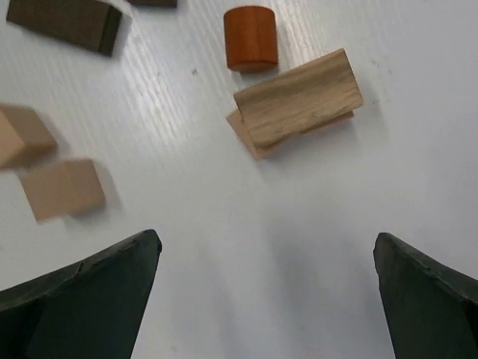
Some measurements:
Q: When handing tools across in bottom-to-top image order, which of the long tan block at pixel (316, 93) or the orange cylinder at pixel (250, 30) passes over first? Answer in JSON.
A: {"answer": "the long tan block"}
Q: If this image had been mistakenly mirrored left-to-right, on which side of the orange cylinder at pixel (250, 30) would the tan cube at pixel (8, 137) appear, right or left? Answer in JSON.
A: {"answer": "right"}
Q: If a horizontal line swept down the image from its top edge, which would it touch first, the orange cylinder at pixel (250, 30) or the long tan block at pixel (316, 93)? Answer in JSON.
A: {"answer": "the orange cylinder"}
Q: A crop window is centered on the orange cylinder at pixel (250, 30). To re-center it on the tan cube at pixel (8, 137), which way should it slide, right or left? Answer in JSON.
A: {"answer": "left"}
